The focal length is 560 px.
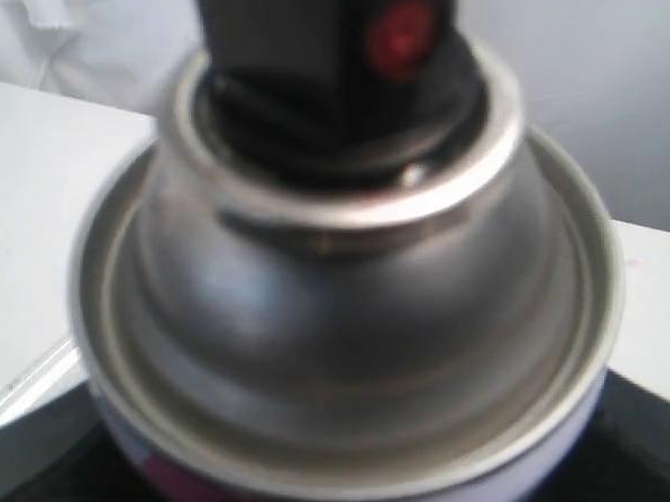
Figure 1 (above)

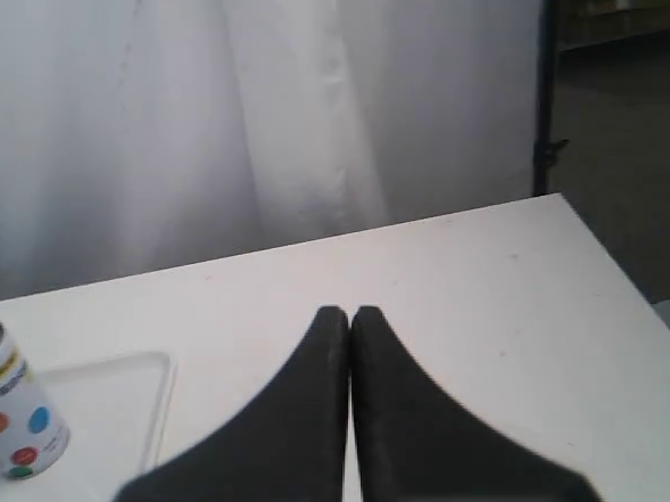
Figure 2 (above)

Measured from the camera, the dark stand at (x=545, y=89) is 0.823 metres away.
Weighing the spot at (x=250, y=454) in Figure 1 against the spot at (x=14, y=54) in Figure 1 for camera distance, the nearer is the spot at (x=250, y=454) in Figure 1.
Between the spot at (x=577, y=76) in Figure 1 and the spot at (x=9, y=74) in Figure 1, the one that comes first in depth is the spot at (x=577, y=76) in Figure 1.
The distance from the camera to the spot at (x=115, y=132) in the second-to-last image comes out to 0.546 metres.
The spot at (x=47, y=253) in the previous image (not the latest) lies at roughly 0.410 metres from the camera.
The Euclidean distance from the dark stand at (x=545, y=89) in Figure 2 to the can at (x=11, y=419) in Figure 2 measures 0.774 metres.
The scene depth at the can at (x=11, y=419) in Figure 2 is 0.484 metres.
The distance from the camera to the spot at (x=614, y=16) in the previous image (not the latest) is 0.430 metres.
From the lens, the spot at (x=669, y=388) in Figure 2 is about 0.482 metres away.
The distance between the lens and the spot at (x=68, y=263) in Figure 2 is 0.883 metres.
